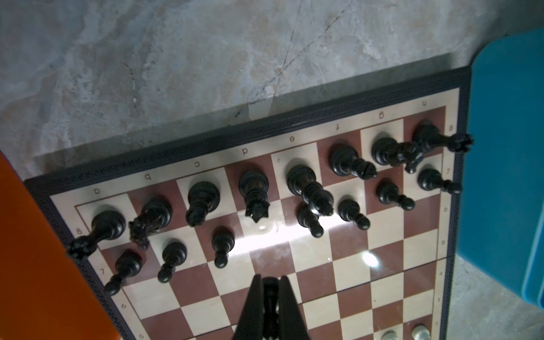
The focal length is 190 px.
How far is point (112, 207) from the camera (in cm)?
12.1
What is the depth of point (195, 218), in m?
0.096
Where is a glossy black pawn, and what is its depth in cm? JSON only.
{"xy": [270, 294], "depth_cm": 8.0}
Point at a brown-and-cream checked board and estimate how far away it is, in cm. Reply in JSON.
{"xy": [347, 282], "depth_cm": 16.3}
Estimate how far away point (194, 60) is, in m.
0.119
